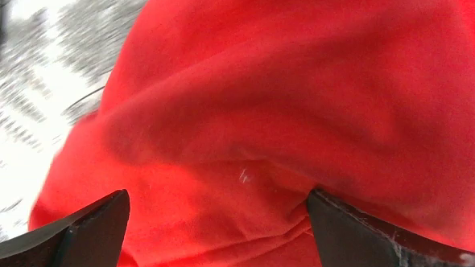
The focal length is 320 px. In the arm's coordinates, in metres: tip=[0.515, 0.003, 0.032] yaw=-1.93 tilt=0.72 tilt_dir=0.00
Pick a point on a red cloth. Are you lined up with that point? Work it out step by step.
Red cloth: pixel (270, 80)
Spot straight below the gripper: (220, 195)
Error right in the image ≈ 0.024 m
Error up in the image ≈ 0.053 m
Image right, in the arm's axes = (cos(yaw), sin(yaw)) = (cos(-1.93), sin(-1.93)) = (-0.352, -0.936)
Image up, in the arm's axes = (-sin(yaw), cos(yaw)) = (0.936, -0.352)
Move = error right * image right + error up * image up = 0.024 * (-0.352, -0.936) + 0.053 * (0.936, -0.352) = (0.041, -0.041) m
Target = tip + move = (0.515, 0.003) + (0.041, -0.041) = (0.556, -0.038) m
Distance to move = sqrt(0.041^2 + (-0.041)^2) = 0.058 m
Lined up (within 0.02 m)? 0.058 >= 0.02, so no
